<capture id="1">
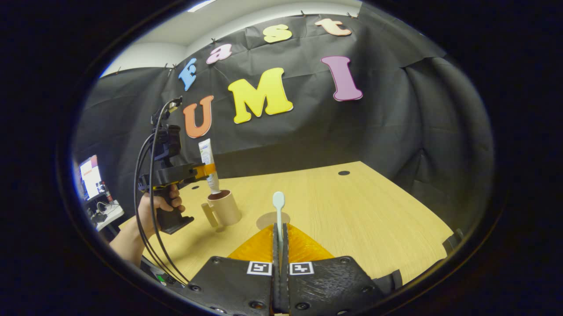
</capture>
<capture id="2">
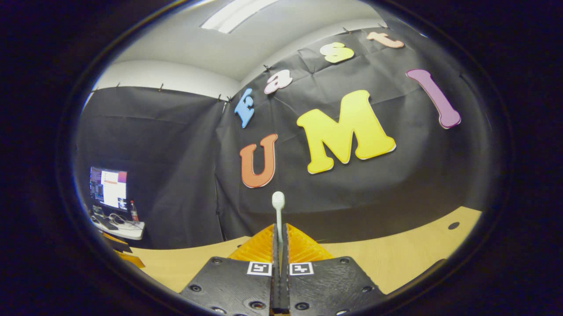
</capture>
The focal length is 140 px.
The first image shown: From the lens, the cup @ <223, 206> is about 32.6 cm away.
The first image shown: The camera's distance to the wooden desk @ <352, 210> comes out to 31.7 cm.
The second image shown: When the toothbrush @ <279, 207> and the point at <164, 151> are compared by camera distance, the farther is the point at <164, 151>.
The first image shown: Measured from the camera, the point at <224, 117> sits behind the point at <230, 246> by 50.8 cm.
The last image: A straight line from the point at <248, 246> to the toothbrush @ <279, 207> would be 6.7 cm long.
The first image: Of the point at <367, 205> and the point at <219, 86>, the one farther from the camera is the point at <219, 86>.
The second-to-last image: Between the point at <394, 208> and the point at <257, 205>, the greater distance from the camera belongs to the point at <257, 205>.
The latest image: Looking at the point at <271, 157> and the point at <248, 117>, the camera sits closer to the point at <271, 157>.
